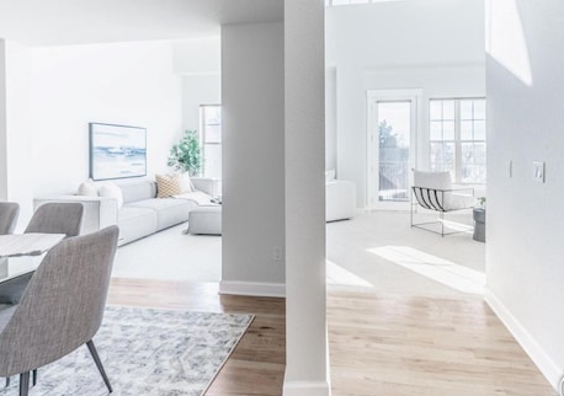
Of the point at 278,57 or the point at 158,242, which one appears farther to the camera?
the point at 158,242

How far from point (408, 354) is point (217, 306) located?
155cm

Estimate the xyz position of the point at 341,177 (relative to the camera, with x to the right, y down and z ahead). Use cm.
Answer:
(125, -43, 732)

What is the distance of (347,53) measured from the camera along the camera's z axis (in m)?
7.01

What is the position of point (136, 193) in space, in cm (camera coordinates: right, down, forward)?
(-244, -10, 639)

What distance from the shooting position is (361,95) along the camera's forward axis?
23.1ft

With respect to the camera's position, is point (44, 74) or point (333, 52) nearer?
point (44, 74)

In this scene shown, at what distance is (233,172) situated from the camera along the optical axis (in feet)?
10.8

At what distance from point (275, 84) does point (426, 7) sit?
17.0 ft

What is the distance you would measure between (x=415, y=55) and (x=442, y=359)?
6.08 meters

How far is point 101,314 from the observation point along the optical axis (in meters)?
1.87

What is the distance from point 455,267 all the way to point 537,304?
5.85ft

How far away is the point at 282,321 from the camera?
275 centimetres

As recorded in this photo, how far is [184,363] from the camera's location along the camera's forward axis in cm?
227

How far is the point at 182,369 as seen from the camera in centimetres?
221

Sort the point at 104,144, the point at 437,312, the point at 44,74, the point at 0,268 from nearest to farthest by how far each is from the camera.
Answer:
the point at 0,268, the point at 437,312, the point at 44,74, the point at 104,144

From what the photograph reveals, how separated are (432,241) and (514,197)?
2654 mm

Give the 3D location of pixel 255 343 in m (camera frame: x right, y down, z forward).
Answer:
(-0.16, 0.94, 2.45)

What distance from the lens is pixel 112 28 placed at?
3.56 meters

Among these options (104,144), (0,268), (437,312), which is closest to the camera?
(0,268)

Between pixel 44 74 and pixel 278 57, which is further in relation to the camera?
pixel 44 74

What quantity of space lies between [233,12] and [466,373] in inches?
120

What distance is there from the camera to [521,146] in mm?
2094
